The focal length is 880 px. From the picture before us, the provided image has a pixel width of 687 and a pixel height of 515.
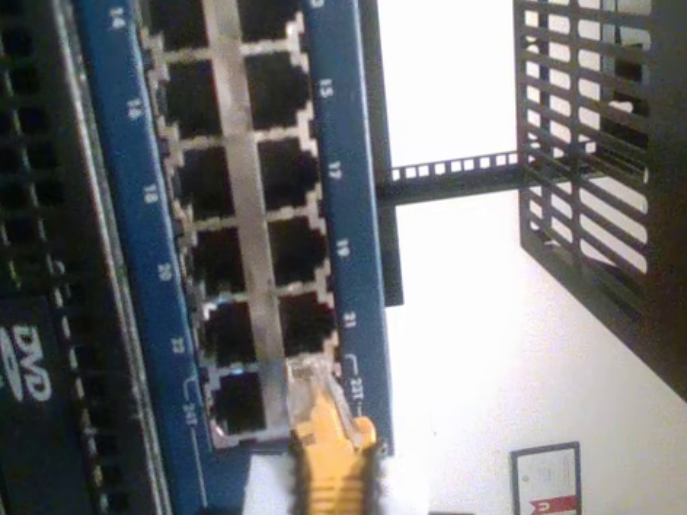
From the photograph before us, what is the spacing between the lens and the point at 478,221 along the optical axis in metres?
2.028

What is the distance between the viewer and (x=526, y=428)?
7.054 ft

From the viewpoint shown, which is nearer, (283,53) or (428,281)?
(283,53)

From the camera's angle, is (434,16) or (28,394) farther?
(434,16)

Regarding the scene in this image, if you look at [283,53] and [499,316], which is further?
[499,316]

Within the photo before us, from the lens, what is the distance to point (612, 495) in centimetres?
223.0

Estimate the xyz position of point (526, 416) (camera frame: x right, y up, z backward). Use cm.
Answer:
(44.3, -38.7, -214.3)

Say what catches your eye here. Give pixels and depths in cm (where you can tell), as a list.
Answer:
- yellow-orange cable (335, 490)
- blue switch (131, 150): 14.3 cm

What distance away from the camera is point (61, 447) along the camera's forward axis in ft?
0.479

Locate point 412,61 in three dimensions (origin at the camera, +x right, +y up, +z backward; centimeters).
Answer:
(15.5, 43.9, -201.0)

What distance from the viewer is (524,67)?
536 millimetres

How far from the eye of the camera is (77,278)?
5.46 inches

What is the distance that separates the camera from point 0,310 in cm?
13.7

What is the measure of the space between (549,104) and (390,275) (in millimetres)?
1516

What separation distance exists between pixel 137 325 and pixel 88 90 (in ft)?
0.130

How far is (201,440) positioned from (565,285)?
0.367 m

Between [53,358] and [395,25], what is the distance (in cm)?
192.8

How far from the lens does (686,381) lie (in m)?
0.366
